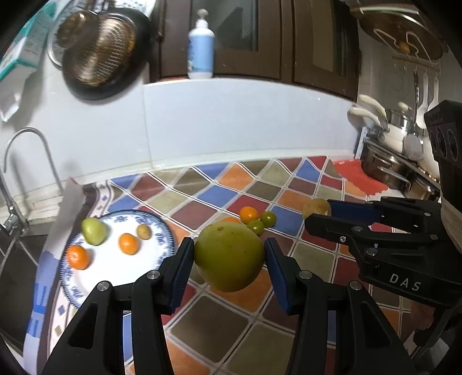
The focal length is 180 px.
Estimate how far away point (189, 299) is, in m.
0.19
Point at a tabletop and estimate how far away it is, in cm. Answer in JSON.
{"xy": [237, 326], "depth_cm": 16.5}
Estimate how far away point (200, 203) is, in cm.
36.5
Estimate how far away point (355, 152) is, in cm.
57.8
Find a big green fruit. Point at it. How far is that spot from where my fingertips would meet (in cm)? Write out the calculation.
Where the fingertips would meet: at (228, 242), depth ≈ 13.1 cm
Big green fruit: at (229, 256), depth ≈ 9.9 cm
Forward = object depth - fingertip depth = 9.9 - 13.1 = -3.2 cm
Right of the fingertips ≈ 0.0 cm
Down from the fingertips ≈ 0.0 cm
Total distance = √(forward² + right² + down²) = √((-3.2)² + 0.0² + 0.0²) = 3.2 cm
